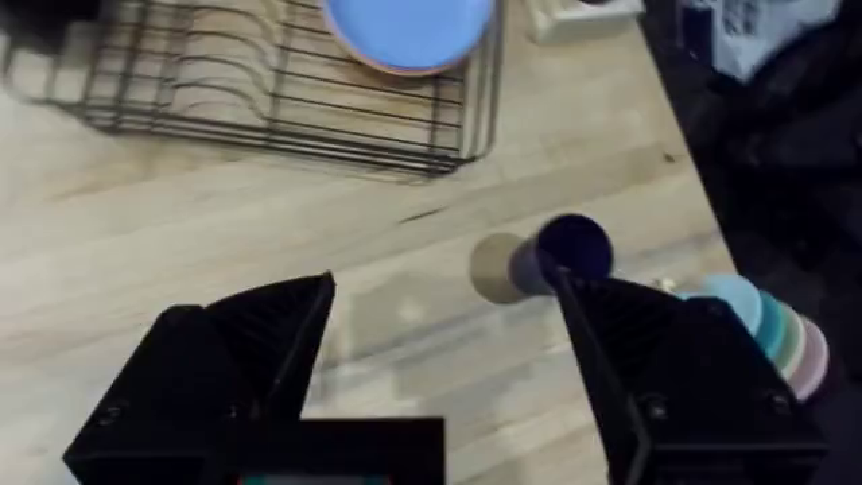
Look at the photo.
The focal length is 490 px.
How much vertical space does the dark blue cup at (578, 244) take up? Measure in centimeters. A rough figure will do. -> 11 cm.
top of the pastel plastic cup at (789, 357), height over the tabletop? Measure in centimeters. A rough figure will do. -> 12 cm.
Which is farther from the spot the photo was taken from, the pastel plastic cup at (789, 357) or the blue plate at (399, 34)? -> The blue plate.
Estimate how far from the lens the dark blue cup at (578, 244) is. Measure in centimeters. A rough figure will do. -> 47 cm.
